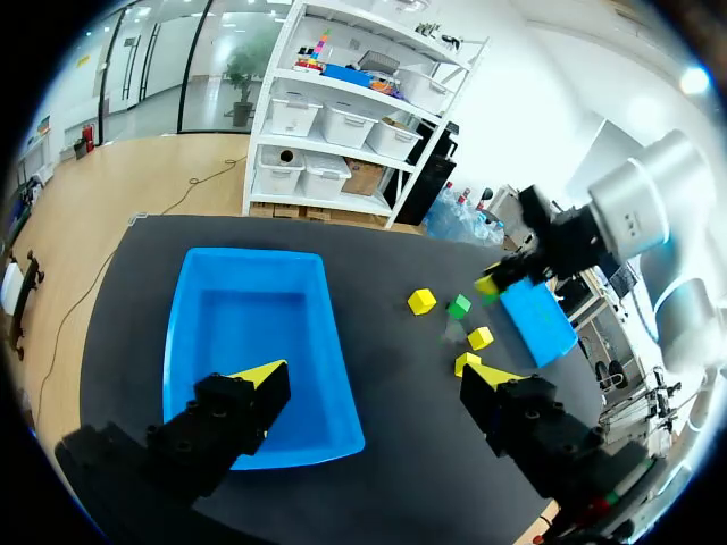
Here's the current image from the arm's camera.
How far off is pixel x=356, y=160 from whoever took this picture? Reply in plain English. Answer: The depth is 60.0 inches.
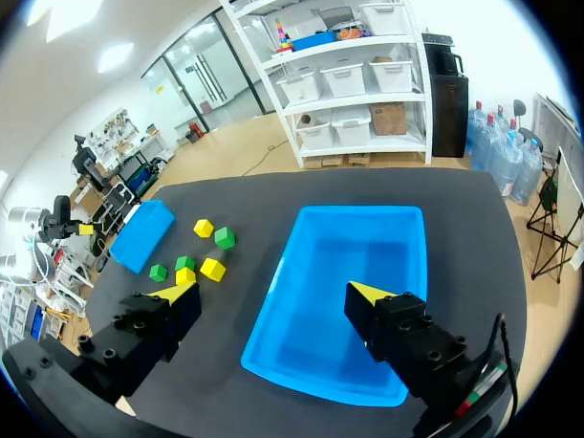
How far off is pixel x=425, y=126 from whoever took this picture? Reply in plain English. Answer: The depth is 43.0 inches.
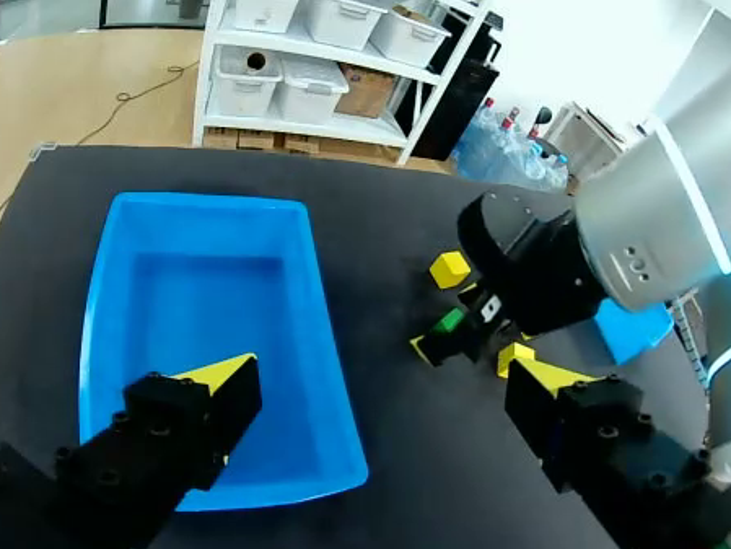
How far off is pixel x=461, y=85 from whoever took this picture? Reply in plain English. Answer: The depth is 61.7 inches.
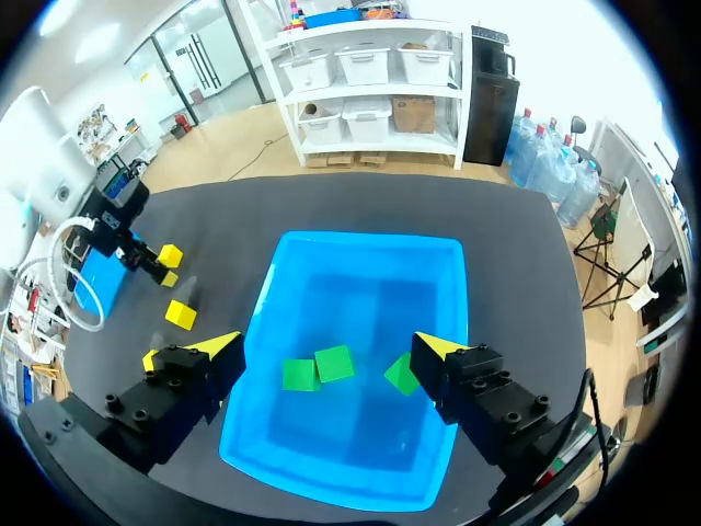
How far off is pixel x=460, y=158 from whoever took this picture? Reply in plain English. Answer: The depth is 48.9 inches.
